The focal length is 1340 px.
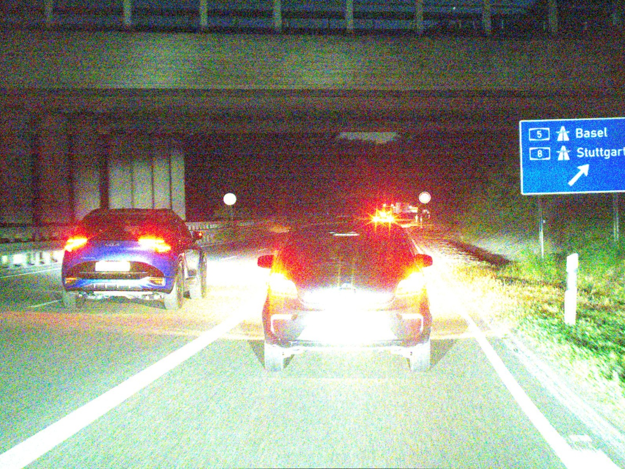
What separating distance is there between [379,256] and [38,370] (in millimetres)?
3542

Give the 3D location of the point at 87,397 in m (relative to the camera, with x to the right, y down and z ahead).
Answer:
(-1.84, 1.33, 10.99)

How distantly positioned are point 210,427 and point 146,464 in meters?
1.53

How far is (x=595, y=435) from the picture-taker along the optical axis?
9313 millimetres

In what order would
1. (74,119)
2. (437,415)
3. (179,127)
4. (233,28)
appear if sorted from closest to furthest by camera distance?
1. (437,415)
2. (233,28)
3. (74,119)
4. (179,127)

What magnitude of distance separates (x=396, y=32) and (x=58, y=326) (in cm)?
2066

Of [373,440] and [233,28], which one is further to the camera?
[233,28]

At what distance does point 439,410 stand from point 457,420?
0.38 metres

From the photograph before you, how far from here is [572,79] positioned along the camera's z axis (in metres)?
37.1

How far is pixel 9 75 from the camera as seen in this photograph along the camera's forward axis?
110 feet

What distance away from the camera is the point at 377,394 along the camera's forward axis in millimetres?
11403

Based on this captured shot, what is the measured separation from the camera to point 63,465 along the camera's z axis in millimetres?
8021

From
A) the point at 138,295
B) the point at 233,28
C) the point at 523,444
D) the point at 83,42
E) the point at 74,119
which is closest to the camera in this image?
the point at 523,444

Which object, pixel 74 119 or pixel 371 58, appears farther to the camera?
pixel 74 119

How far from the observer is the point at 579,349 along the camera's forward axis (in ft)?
42.0

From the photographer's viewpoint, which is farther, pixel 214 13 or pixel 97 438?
pixel 214 13

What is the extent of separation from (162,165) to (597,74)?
29931 mm

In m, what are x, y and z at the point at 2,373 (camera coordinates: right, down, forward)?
(-2.92, 1.30, 12.67)

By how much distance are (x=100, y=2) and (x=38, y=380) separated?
23852 millimetres

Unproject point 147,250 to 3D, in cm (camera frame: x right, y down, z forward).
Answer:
(-244, 24, 1987)

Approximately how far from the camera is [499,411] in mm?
10533

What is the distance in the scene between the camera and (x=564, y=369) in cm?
1244

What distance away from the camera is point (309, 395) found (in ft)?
37.1
